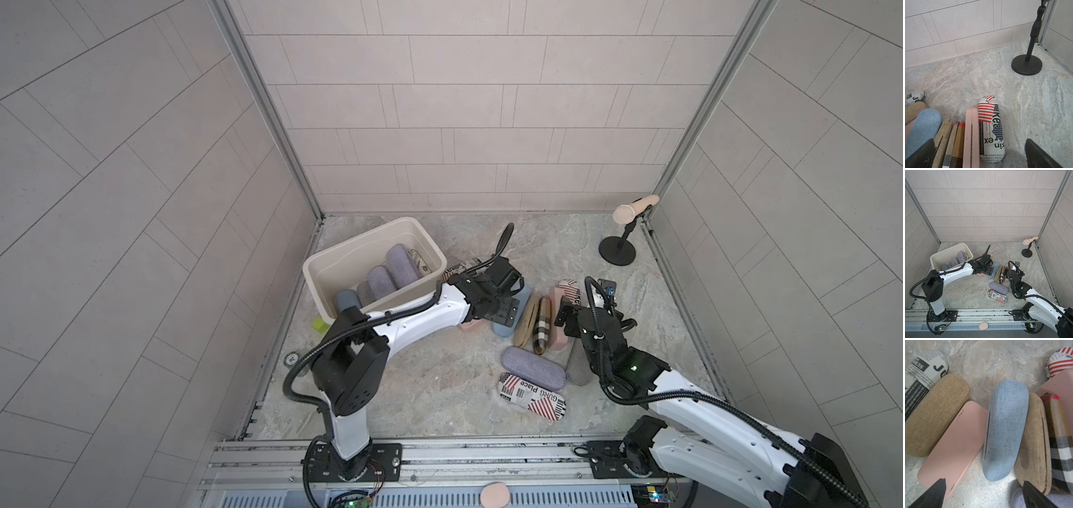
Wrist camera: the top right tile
The flag case at pixel [988, 123] lies to the gripper's right.
The forward distance from the fingertips along the gripper's pointing direction to the flag case at pixel [988, 123] is eleven centimetres.
